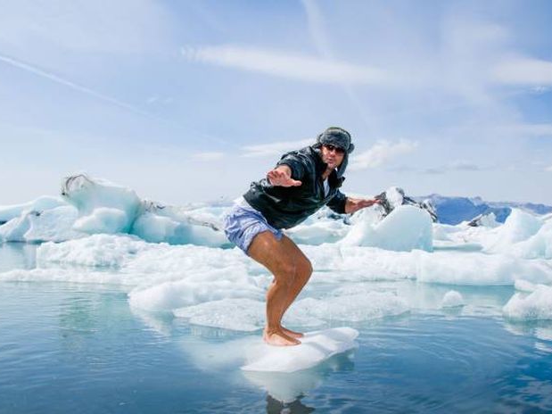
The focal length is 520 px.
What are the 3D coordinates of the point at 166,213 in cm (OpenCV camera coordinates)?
(-432, 26, 2041)

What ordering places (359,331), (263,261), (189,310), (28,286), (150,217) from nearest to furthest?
1. (263,261)
2. (359,331)
3. (189,310)
4. (28,286)
5. (150,217)

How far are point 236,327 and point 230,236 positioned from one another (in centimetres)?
123

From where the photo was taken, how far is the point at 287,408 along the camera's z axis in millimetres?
2458

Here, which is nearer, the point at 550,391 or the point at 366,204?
the point at 550,391

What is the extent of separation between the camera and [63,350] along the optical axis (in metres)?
3.58

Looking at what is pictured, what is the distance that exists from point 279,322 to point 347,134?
1351 millimetres

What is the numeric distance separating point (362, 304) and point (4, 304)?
387 centimetres

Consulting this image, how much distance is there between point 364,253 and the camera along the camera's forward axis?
42.7ft

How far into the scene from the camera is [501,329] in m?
4.50

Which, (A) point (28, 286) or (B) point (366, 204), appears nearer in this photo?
(B) point (366, 204)

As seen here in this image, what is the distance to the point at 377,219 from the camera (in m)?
24.6

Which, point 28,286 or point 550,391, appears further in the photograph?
point 28,286

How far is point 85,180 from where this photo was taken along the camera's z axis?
59.6 ft

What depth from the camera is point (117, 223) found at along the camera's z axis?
1848 cm

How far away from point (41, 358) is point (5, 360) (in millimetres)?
205

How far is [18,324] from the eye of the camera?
4.53m

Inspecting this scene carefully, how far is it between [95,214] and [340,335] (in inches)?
629

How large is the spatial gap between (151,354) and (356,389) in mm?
1455

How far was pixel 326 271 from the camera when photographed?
1105cm

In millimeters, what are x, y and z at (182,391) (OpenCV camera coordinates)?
(-491, 966, 2716)

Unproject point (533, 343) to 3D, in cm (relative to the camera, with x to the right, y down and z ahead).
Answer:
(199, 106, 394)

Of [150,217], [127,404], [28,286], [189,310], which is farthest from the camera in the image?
[150,217]
